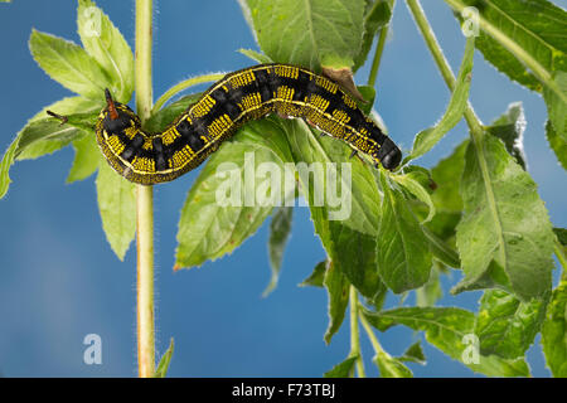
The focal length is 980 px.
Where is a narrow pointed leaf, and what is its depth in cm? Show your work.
Position in the image: (447, 335)
Edges: (364, 311), (528, 373)
Apparent size = sqrt((528 - 364)^2 + (373 - 311)^2) = 175 px
Physical size: about 3.8 cm
Depth = focal length * physical size / apparent size = 980 * 3.8 / 175 = 21.3 cm
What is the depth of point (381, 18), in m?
0.193
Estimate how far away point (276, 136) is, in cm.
17.6
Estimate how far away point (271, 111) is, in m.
0.178
